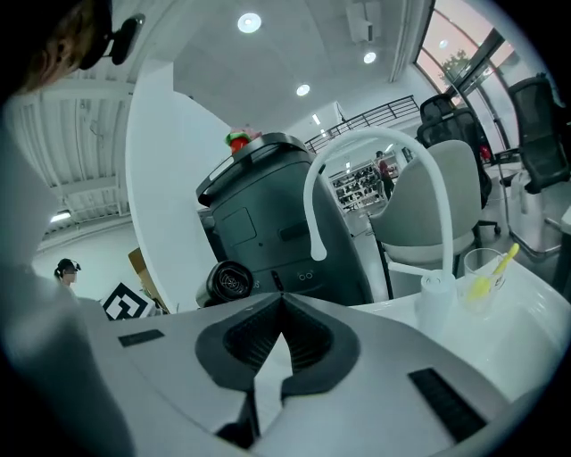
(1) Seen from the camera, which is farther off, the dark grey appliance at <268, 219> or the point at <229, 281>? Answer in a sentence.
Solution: The dark grey appliance is more distant.
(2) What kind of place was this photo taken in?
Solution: A bright indoor workspace or office
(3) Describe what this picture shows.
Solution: A fisheye view past a gripper shows a large dark grey machine, a curved white tube, a clear cup with a yellow utensil in it, and office chairs in a bright room with people in the background.
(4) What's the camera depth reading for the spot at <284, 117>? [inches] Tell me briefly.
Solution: Maybe 192.5 inches.
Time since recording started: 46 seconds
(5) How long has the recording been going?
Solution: 46 seconds
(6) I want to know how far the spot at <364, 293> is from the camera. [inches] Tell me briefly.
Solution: Estimated at 18.9 inches.
